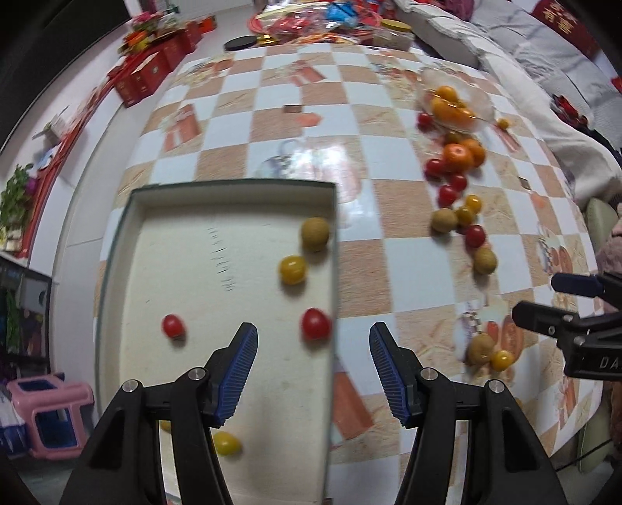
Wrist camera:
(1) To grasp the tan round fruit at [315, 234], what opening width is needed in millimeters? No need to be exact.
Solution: 23 mm
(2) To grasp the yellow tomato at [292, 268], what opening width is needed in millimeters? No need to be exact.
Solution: 22 mm
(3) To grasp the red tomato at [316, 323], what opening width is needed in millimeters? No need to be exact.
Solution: 22 mm
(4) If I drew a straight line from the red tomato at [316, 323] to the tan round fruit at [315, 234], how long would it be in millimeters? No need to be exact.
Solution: 68 mm
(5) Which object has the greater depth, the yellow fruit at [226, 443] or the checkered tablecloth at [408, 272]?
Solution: the checkered tablecloth
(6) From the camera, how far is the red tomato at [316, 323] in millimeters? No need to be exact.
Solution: 169 mm
